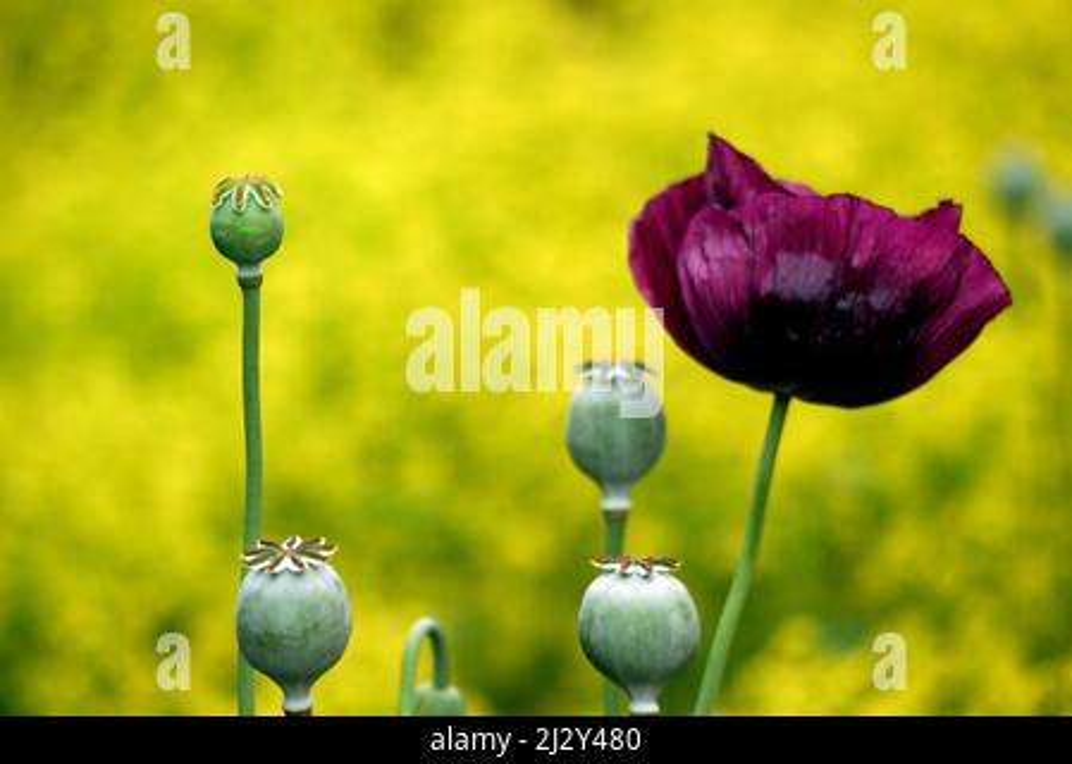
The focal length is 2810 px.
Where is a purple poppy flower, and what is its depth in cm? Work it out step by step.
Pixel: (808, 285)
Opposite edges: (631, 242), (984, 323)
Size in the image = sqrt((984 - 631)^2 + (323 - 242)^2) = 362 px
Physical size: about 10.3 cm
Depth = focal length * physical size / size in the image = 2810 * 10.3 / 362 = 80.0 cm
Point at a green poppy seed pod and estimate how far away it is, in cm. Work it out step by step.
Pixel: (292, 617)
Opposite edges: (290, 538), (299, 712)
Size in the image = sqrt((299 - 290)^2 + (712 - 538)^2) = 174 px
Physical size: about 4.6 cm
Depth = focal length * physical size / size in the image = 2810 * 4.6 / 174 = 74.3 cm
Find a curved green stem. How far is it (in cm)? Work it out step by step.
Pixel: (254, 447)
Opposite edges: (249, 715), (254, 266)
Size in the image = sqrt((254 - 249)^2 + (715 - 266)^2) = 449 px
Physical size: about 12.0 cm
Depth = focal length * physical size / size in the image = 2810 * 12.0 / 449 = 75.1 cm
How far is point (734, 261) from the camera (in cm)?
80.5
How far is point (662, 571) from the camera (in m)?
0.763
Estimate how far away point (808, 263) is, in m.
0.797
